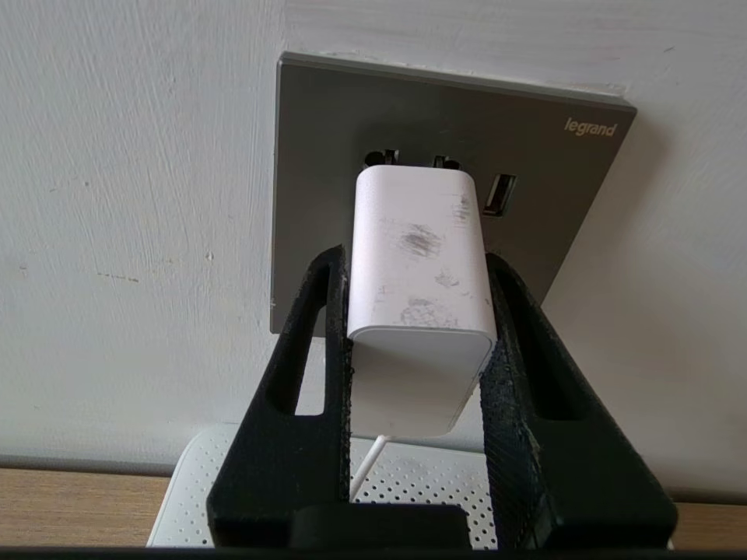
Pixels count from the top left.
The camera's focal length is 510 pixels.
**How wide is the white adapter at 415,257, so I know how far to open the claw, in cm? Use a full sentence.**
The white adapter at 415,257 is approximately 2.8 centimetres in width.

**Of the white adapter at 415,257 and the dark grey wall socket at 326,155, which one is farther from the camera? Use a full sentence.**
From the camera's viewpoint, the farther of the dark grey wall socket at 326,155 and the white adapter at 415,257 is the dark grey wall socket.

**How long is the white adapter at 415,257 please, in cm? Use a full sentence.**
Measured along its longest side, the white adapter at 415,257 is about 6.9 centimetres.

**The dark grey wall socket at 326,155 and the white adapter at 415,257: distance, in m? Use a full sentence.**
The distance of the dark grey wall socket at 326,155 from the white adapter at 415,257 is about 0.043 metres.

